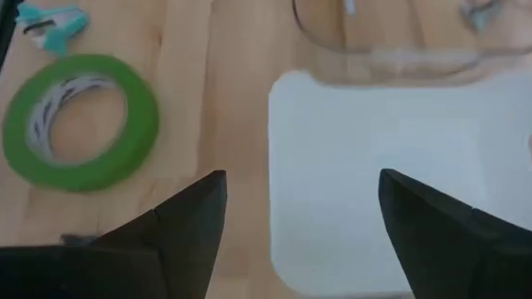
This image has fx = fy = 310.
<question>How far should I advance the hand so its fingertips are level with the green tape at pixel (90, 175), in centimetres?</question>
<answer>11.7 centimetres.</answer>
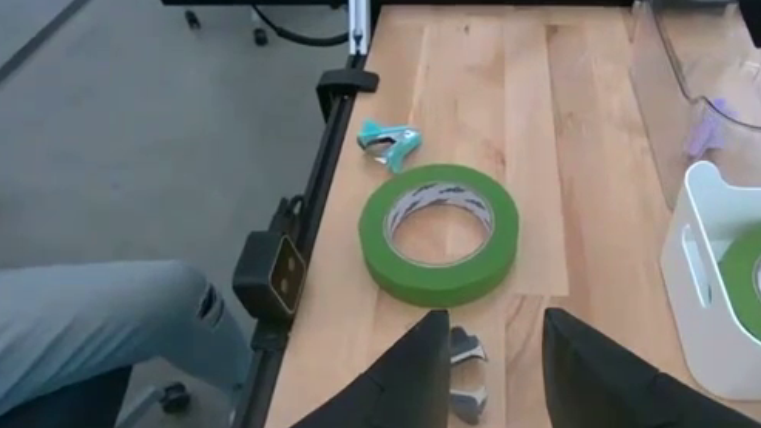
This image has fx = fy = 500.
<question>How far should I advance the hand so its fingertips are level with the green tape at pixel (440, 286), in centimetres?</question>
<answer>21.6 centimetres.</answer>
